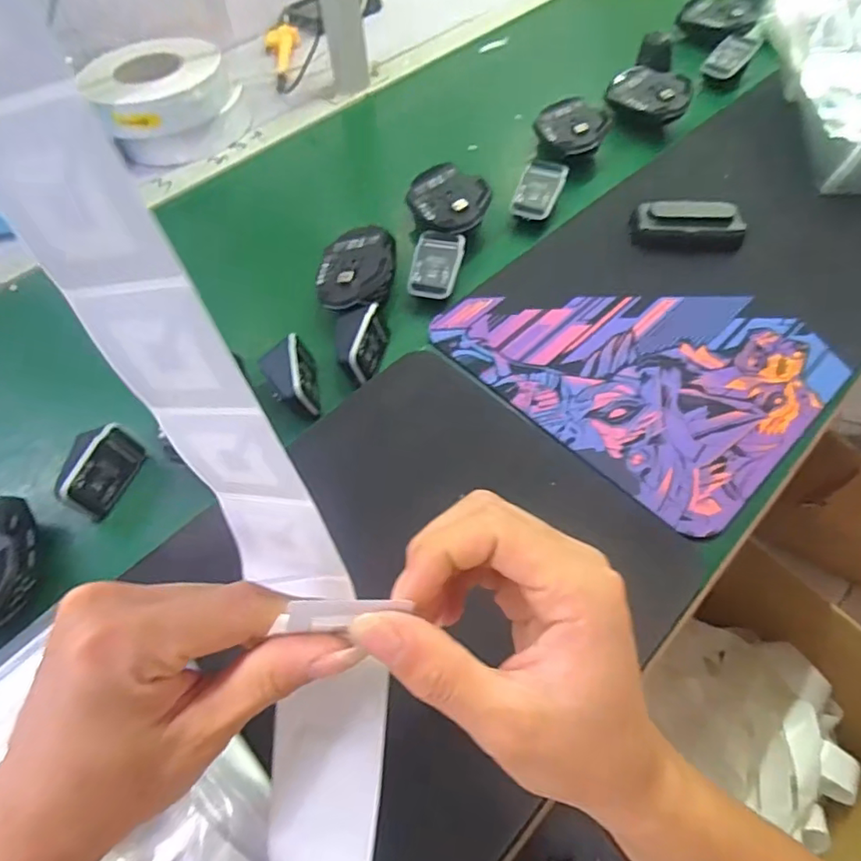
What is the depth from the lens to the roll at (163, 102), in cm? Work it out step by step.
Edge pixels: (129, 44), (203, 156)
True span parallel to the image plane ≈ 17.2 cm
Span in the image = sqrt((203 - 129)^2 + (156 - 44)^2) = 134 px
Focal length ≈ 560 px
Distance from the camera = focal length * true span / span in the image = 560 * 17.2 / 134 = 71.9 cm
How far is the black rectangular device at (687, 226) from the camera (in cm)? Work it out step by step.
Edge pixels: (629, 223), (746, 227)
True span parallel to the image plane ≈ 11.9 cm
Span in the image = sqrt((746 - 629)^2 + (227 - 223)^2) = 117 px
Distance from the camera = focal length * true span / span in the image = 560 * 11.9 / 117 = 57.0 cm
